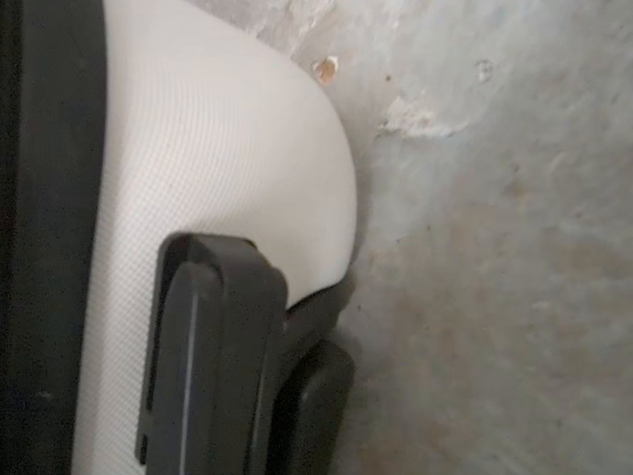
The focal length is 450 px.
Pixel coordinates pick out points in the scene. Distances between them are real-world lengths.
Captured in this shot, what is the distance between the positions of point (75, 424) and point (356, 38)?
0.438 ft

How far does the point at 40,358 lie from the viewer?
0.204 ft

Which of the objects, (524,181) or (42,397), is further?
(524,181)

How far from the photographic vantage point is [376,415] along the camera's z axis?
0.131 meters

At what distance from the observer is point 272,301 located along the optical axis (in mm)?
78

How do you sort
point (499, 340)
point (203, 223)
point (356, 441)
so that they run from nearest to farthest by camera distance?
point (203, 223) < point (499, 340) < point (356, 441)

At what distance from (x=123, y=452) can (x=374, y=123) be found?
0.111 m

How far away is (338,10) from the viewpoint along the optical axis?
0.163m

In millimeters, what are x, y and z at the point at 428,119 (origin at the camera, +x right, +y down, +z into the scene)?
(26, -27, 134)

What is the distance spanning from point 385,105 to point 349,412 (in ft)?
0.277

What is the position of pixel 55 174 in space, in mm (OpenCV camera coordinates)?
(-41, -10, 65)

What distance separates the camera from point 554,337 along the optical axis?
0.106 m

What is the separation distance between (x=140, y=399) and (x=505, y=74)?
0.104 meters

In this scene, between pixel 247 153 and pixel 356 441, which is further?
pixel 356 441

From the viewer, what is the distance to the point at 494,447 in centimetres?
10.9

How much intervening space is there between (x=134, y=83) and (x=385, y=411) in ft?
0.334

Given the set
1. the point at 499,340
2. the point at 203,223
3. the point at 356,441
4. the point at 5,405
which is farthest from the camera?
the point at 356,441

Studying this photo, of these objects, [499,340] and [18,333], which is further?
[499,340]

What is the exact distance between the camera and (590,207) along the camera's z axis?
0.347 ft

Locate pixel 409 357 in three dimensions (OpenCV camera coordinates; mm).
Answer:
(24, 31, 127)

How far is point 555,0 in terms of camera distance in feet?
0.385

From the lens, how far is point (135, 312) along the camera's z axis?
0.075 meters

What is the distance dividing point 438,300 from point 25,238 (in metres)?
0.098
